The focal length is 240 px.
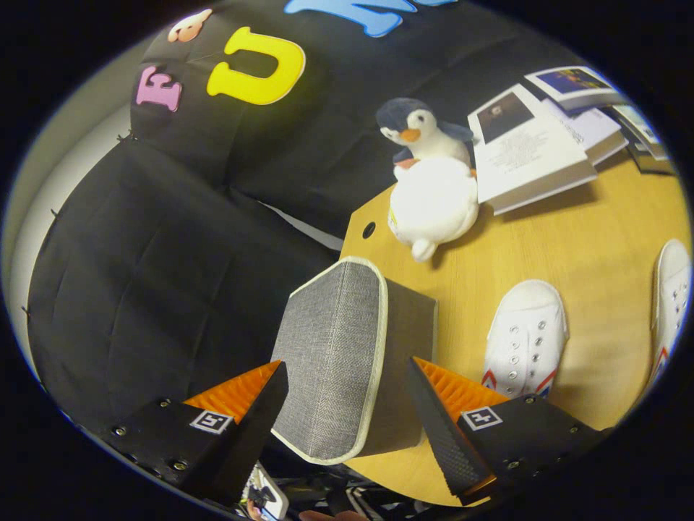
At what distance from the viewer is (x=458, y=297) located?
31.0cm

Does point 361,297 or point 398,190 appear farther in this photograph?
point 398,190

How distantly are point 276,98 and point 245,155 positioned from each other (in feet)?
1.100

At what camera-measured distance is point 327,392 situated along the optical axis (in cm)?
18.4

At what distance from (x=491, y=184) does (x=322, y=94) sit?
496 mm

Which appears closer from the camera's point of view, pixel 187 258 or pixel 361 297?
pixel 361 297

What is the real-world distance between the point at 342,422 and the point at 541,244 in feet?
1.037

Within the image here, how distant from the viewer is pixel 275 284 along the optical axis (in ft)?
3.413

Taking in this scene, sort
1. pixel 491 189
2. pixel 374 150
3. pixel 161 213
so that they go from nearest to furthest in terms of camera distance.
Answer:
pixel 491 189 → pixel 374 150 → pixel 161 213

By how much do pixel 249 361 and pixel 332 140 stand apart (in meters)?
1.008

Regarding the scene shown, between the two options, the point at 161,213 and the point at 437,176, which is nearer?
the point at 437,176

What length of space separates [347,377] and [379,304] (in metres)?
0.087

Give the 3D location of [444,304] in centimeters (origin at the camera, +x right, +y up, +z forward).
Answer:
(14.5, -7.4, 32.8)

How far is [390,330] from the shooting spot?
0.793 ft

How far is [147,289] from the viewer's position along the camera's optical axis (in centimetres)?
73.2

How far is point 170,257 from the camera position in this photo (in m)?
0.835

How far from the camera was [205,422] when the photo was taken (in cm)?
5.4

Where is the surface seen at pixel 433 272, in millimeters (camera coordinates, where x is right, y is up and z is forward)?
(145, -22, 379)

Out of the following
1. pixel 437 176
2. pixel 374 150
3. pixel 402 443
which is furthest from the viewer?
pixel 374 150

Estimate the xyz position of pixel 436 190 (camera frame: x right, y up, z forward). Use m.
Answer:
(0.129, 0.117, 0.313)

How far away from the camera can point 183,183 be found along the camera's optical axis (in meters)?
0.924

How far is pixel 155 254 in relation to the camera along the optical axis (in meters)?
0.798

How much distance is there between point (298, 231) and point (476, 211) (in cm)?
97.9
